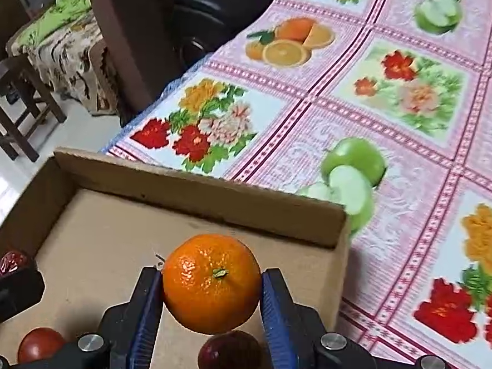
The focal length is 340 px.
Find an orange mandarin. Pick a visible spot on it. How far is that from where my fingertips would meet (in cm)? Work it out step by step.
Where the fingertips would meet: at (212, 283), depth ≈ 12.9 cm
Orange mandarin: at (211, 288), depth ≈ 10.9 cm
Forward = object depth − fingertip depth = 10.9 − 12.9 = -2.0 cm
Right of the fingertips ≈ 0.0 cm
Down from the fingertips ≈ -0.4 cm
Distance = √(forward² + right² + down²) = √((-2.0)² + 0.0² + (-0.4)²) = 2.0 cm
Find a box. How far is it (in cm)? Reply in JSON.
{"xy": [200, 182], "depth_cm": 18.4}
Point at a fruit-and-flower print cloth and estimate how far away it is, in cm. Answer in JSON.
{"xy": [449, 117], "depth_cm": 20.6}
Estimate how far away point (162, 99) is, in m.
0.30
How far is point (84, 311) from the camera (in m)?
0.19
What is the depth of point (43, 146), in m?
1.72
